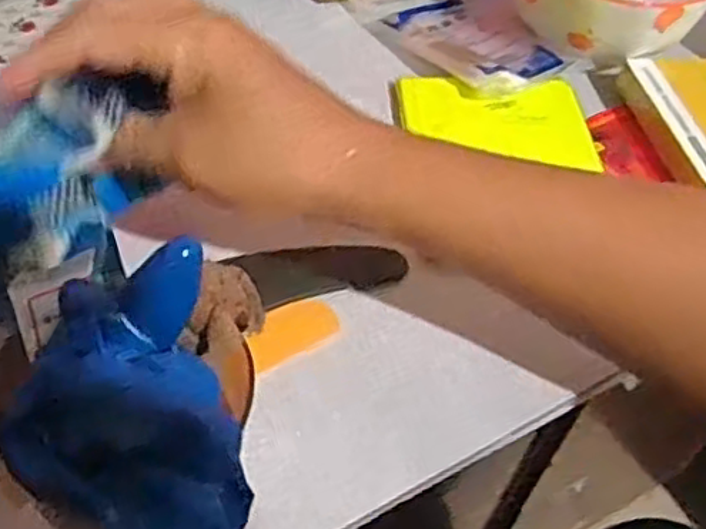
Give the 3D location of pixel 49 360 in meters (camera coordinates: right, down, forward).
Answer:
(-0.080, 0.025, 0.212)

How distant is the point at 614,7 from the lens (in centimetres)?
48.1

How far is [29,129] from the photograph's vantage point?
29.1 cm

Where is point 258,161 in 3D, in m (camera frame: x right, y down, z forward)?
(-0.036, -0.039, 0.303)

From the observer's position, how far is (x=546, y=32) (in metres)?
0.52

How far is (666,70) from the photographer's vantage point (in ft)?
1.66

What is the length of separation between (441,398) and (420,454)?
2.9 cm

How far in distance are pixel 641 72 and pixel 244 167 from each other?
0.987 ft

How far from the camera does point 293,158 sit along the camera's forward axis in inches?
11.90

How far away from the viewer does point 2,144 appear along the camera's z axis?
11.35 inches

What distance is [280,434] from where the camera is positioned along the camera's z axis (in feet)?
1.18

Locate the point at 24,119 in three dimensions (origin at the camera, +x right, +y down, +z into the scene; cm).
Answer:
(-12.3, -5.4, 29.0)

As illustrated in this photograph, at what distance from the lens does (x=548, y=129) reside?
0.48 metres

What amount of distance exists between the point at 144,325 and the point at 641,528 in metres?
0.47

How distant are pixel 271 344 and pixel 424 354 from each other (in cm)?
7.0

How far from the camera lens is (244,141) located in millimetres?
301

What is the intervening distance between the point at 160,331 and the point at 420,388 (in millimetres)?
165

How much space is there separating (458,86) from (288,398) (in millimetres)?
226
